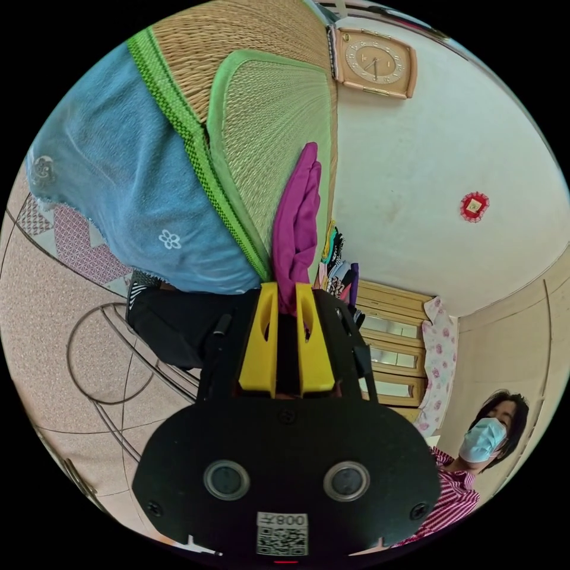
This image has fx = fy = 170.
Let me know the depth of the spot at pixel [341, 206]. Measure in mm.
about 1328 mm
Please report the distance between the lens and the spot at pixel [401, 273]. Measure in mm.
about 1878 mm
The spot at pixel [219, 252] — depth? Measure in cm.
about 16.0 cm
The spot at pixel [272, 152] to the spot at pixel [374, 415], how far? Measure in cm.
about 24.9 cm
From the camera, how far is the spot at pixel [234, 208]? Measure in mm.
about 124 mm
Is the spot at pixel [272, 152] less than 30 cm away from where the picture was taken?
yep
